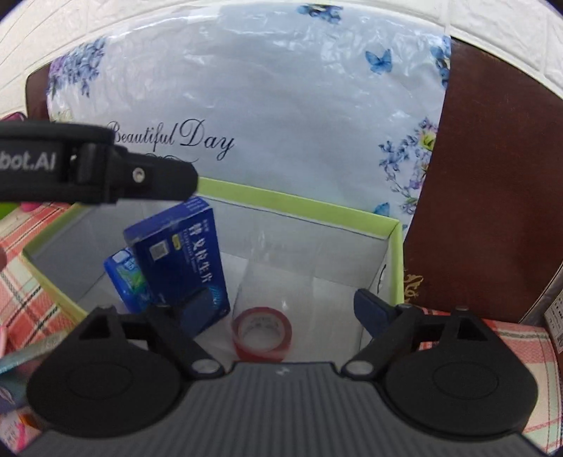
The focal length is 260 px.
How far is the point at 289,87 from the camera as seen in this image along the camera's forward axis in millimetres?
170

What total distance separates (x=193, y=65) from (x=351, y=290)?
248mm

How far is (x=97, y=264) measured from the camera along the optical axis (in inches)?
8.93

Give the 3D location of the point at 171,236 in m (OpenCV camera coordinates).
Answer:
(-0.064, 0.004, 0.140)

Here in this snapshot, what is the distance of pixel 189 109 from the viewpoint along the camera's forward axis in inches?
7.85

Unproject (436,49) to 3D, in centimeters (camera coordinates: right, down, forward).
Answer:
(10.4, -12.1, 12.2)

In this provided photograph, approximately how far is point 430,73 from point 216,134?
0.174 meters

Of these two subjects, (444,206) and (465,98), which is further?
(444,206)

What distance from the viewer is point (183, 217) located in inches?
5.68

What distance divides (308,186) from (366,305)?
0.119 m

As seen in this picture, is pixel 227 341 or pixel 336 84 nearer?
pixel 336 84

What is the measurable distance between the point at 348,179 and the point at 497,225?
0.142 m

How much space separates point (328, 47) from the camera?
14.6cm

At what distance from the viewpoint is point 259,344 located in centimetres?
19.0

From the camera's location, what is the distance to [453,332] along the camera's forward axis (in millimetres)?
65

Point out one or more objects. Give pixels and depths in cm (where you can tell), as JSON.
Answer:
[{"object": "dark blue carton", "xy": [179, 260]}, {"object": "red tape roll", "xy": [262, 334], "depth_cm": 19.3}, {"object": "brown board", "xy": [493, 176], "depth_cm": 15.4}, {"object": "smaller blue packet", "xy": [125, 278], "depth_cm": 17.3}, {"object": "green-rimmed white box", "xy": [303, 204], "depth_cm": 21.1}]

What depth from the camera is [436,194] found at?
0.180 meters

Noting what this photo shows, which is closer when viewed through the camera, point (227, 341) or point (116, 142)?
point (227, 341)
